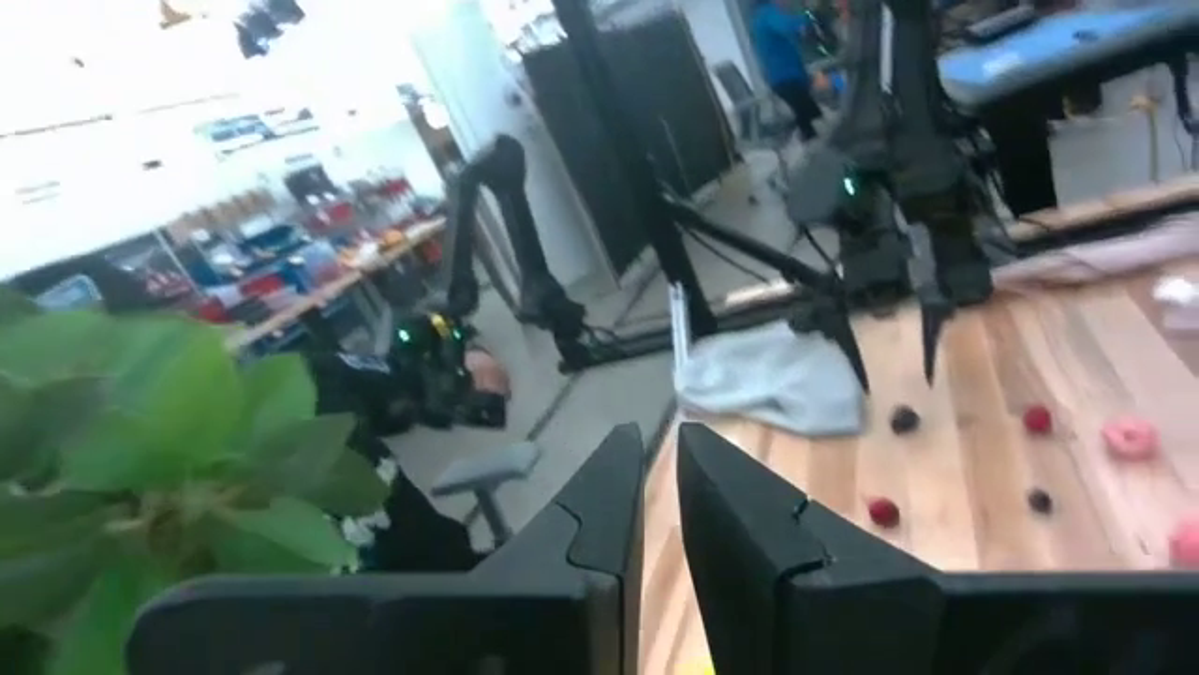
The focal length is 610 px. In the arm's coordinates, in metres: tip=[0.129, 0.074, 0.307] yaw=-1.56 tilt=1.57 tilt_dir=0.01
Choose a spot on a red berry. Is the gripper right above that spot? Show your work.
Red berry: at (881, 507)
Where the gripper would land: below the picture
Offset right in the picture ≈ 0.113 m
Offset up in the picture ≈ 0.316 m
Picture right, in the arm's axes = (cos(yaw), sin(yaw)) = (cos(-1.56), sin(-1.56)) = (0.011, -1.000)
Picture up, in the arm's axes = (-sin(yaw), cos(yaw)) = (1.000, 0.011)
Move = offset right × picture right + offset up × picture up = 0.113 × (0.011, -1.000) + 0.316 × (1.000, 0.011) = (0.317, -0.110) m
Target = tip + move = (0.129, 0.074) + (0.317, -0.110) = (0.446, -0.036) m
Length of the move = √(0.317² + (-0.110)²) = 0.336 m
Lined up (within 0.02 m)? 0.336 ≥ 0.02, so no
